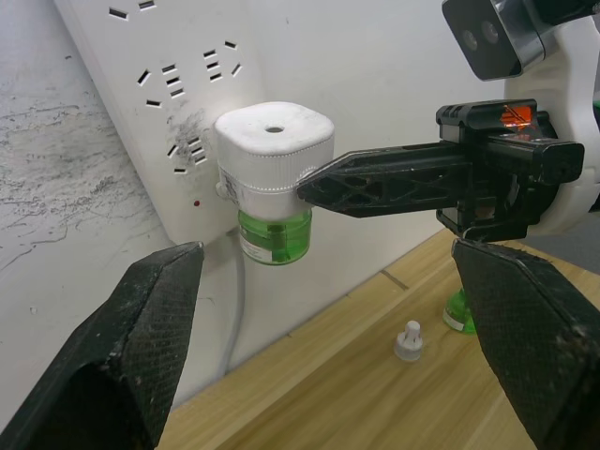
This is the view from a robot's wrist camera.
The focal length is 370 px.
(1) The green liquid bottle at <274, 237> — depth (inches)?
Solution: 7.1
(2) The small white cap at <409, 339> — depth (inches)?
Solution: 14.0
(3) The spot at <297, 124> — depth (inches)?
Solution: 6.7
